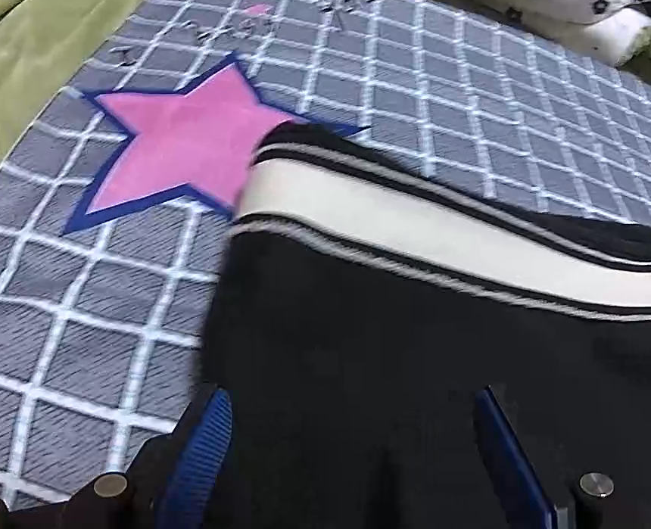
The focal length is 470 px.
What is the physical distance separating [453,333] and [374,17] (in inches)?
13.09

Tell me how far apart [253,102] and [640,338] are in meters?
0.272

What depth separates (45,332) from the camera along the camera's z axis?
174mm

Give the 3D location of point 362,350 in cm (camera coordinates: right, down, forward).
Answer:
(1.4, 3.3, 17.5)

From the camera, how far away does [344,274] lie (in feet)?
0.620

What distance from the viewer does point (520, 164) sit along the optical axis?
310 mm

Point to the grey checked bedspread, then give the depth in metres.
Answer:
(5, 339), 0.166 metres

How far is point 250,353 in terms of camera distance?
16.5 centimetres

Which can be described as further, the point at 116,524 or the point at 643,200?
the point at 643,200

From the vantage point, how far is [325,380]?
0.166 meters

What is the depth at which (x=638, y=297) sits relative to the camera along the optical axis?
0.219 m

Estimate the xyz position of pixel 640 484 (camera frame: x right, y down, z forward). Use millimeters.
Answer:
(143, 101, 160)

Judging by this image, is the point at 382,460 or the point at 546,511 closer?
the point at 546,511

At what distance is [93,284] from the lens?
19.4 cm

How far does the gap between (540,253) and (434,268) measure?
65 mm

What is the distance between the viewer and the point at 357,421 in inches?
6.31

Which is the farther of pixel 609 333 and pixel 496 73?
pixel 496 73

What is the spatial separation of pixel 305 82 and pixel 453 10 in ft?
0.714
